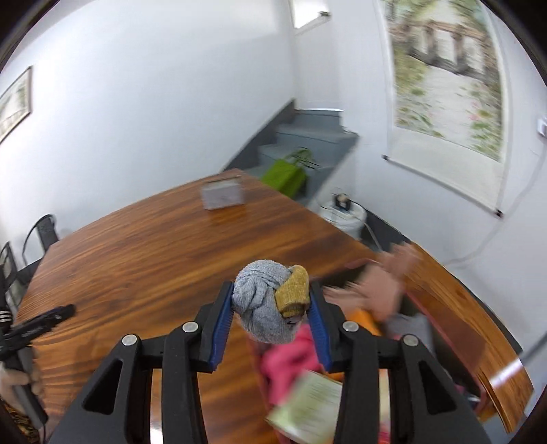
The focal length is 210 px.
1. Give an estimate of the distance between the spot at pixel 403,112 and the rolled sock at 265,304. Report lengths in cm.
123.5
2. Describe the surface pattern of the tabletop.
It has a brown wood grain running in streaks.
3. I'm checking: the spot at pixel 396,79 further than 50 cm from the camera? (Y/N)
Y
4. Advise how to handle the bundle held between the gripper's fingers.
Keep a gentle, steady grip on the soft bundle so it doesn't slip or come undone.
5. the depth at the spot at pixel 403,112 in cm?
82.3
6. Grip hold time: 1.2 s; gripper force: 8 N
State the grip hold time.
1.2 s
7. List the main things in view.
A gripper holding a grey and tan bundle, a wooden table, a box of colourful items, pictures on white walls, and grey steps are in view.
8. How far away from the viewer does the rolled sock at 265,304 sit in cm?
10.3
